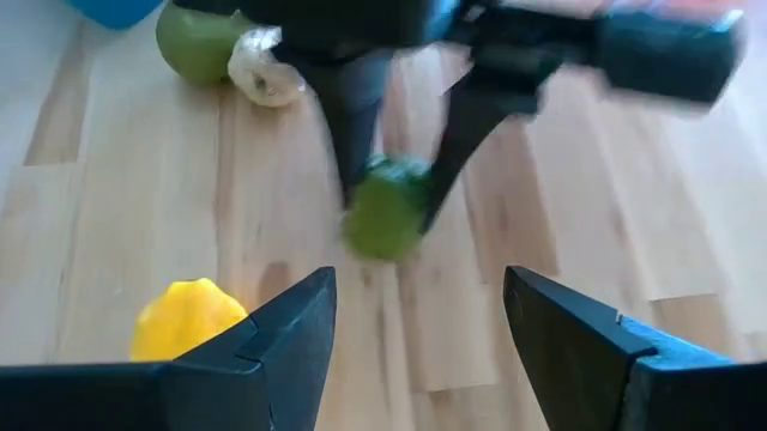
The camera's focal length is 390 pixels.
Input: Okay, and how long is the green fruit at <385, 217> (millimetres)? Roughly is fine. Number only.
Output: 45
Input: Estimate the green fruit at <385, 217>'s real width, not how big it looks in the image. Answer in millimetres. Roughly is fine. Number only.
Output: 31
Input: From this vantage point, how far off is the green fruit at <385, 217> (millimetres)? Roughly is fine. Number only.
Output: 167
